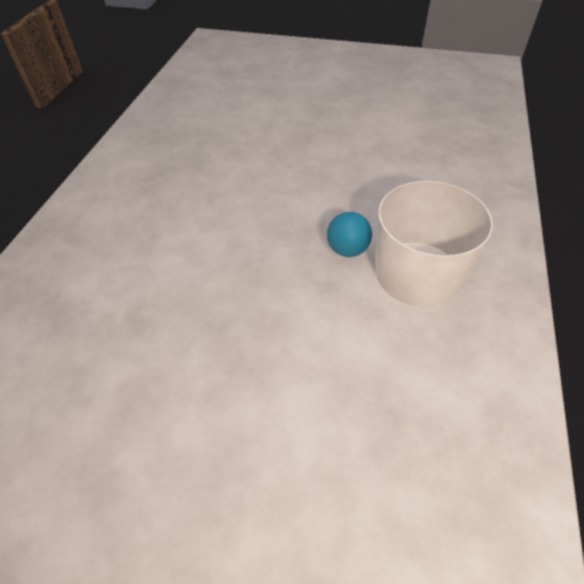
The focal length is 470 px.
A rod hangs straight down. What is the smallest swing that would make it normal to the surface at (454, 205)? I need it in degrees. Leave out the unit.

87

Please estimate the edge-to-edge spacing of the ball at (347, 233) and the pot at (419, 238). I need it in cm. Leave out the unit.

0.9

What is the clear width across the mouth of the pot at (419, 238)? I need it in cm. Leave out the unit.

11.7

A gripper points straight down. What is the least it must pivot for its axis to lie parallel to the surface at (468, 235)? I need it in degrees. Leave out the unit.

5

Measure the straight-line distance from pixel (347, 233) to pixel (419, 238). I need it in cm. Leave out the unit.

10.9

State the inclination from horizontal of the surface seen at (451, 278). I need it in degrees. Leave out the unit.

85

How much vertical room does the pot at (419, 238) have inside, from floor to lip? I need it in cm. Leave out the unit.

9.2

